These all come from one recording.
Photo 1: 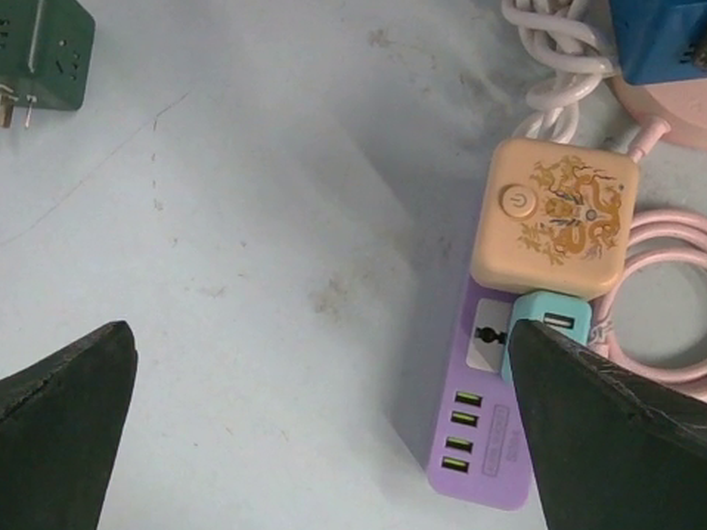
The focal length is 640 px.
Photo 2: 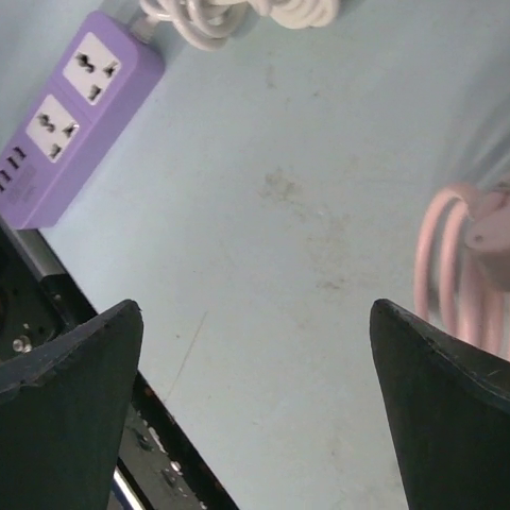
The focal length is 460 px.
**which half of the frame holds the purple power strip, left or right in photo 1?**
right

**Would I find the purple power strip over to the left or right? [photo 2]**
left

